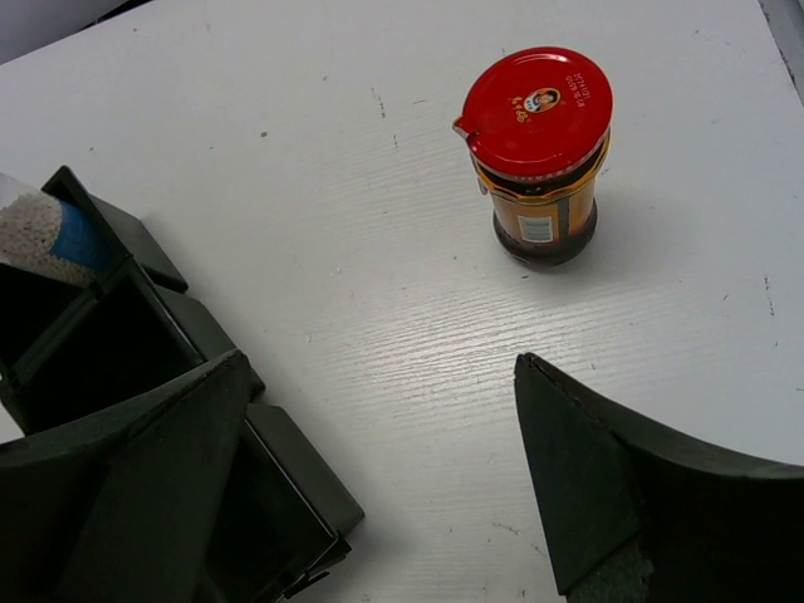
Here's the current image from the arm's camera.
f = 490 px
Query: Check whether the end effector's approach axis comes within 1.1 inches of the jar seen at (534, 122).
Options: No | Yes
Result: No
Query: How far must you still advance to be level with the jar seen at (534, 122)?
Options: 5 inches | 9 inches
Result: 5 inches
